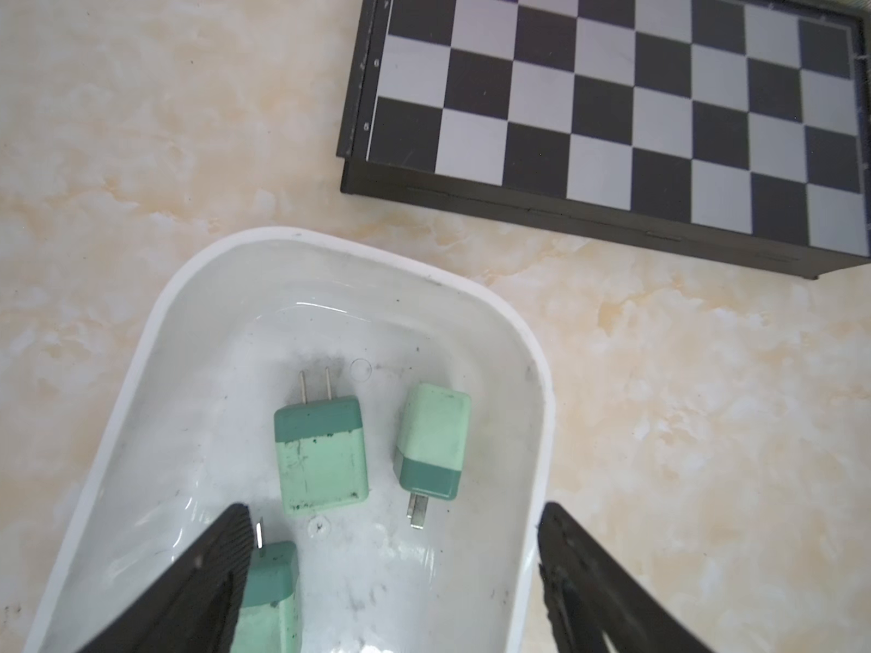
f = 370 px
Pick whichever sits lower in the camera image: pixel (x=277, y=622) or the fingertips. In the camera image, pixel (x=277, y=622) appears lower than the fingertips.
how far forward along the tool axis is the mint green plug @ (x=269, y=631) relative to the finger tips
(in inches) 0.8 in or so.
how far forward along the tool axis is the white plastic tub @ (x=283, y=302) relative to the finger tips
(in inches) 4.8 in or so.
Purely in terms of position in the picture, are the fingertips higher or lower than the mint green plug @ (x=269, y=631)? The fingertips are higher in the picture.
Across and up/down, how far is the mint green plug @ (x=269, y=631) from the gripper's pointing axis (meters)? The gripper should go 0.055 m left and 0.093 m down.
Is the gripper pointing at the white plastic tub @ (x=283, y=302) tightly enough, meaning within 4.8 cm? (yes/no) No.
